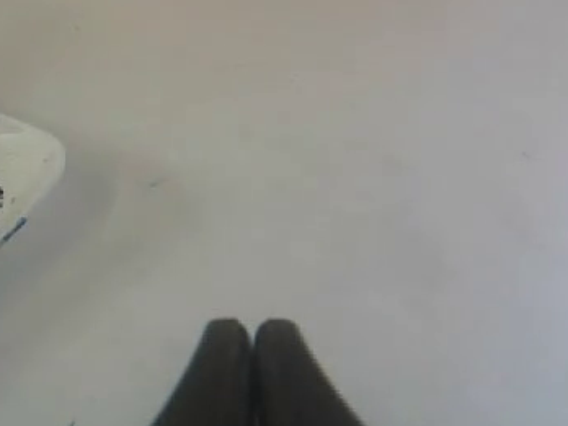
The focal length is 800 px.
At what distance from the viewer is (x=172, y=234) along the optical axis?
14.80 inches

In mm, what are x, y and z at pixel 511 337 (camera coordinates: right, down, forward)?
(90, 49, 333)

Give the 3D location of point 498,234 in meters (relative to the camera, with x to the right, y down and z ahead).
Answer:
(0.098, 0.009, 0.380)

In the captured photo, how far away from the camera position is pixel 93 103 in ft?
1.520

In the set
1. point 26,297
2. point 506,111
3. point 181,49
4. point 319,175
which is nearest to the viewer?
point 26,297

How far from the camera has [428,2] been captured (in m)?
0.569

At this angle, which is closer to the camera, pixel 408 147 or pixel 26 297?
pixel 26 297

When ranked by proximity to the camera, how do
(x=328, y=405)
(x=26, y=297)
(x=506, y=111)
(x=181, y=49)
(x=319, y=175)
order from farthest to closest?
(x=181, y=49) > (x=506, y=111) > (x=319, y=175) > (x=26, y=297) > (x=328, y=405)

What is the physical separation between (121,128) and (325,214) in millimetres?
132

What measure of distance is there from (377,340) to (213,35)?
27.7 cm

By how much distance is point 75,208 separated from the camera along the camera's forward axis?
1.278 feet

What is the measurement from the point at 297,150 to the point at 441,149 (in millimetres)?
76

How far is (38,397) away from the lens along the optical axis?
0.305 meters

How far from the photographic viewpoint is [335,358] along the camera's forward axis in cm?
32.2

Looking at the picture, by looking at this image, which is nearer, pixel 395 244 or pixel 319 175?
pixel 395 244

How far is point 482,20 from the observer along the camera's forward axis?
547mm

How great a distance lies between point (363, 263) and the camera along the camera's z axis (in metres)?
0.364

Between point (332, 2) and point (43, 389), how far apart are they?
1.190 ft

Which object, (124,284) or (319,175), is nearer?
(124,284)

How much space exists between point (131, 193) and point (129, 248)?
41 mm

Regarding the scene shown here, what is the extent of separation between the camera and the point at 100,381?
31.1cm

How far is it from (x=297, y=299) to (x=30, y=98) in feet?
0.735

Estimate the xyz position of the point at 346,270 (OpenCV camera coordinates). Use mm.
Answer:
(27, 25, 360)
